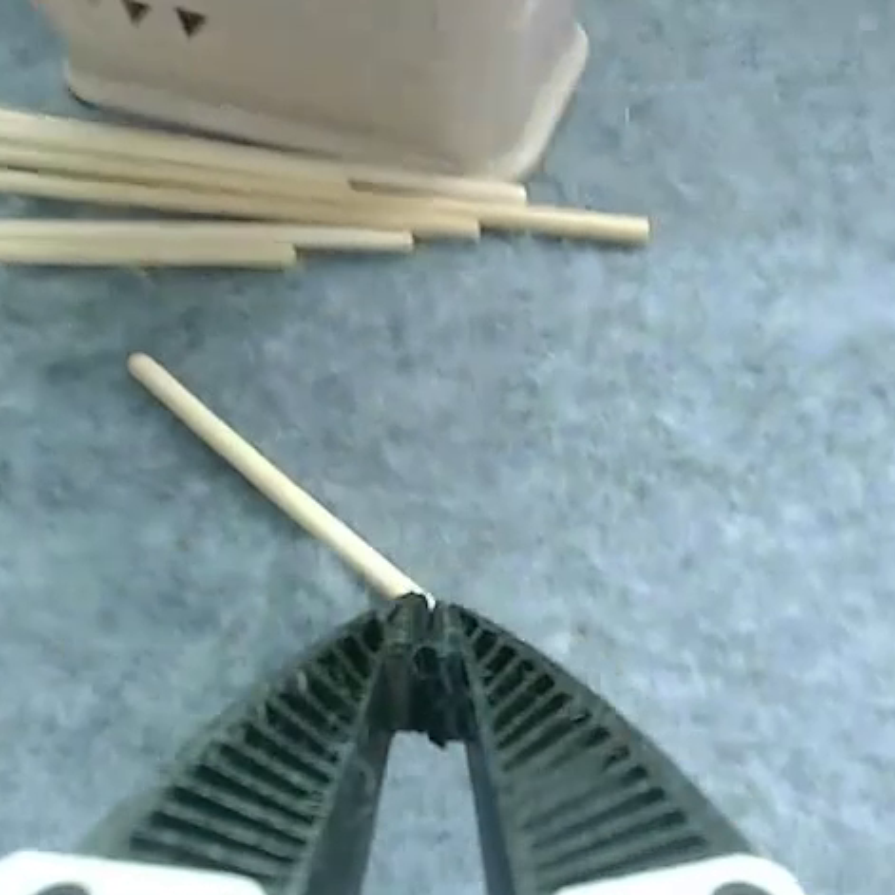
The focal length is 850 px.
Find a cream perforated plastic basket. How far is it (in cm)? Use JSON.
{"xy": [457, 86], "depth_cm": 19.5}
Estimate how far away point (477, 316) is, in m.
0.202
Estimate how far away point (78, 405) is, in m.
0.196
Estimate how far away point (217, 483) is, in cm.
18.5
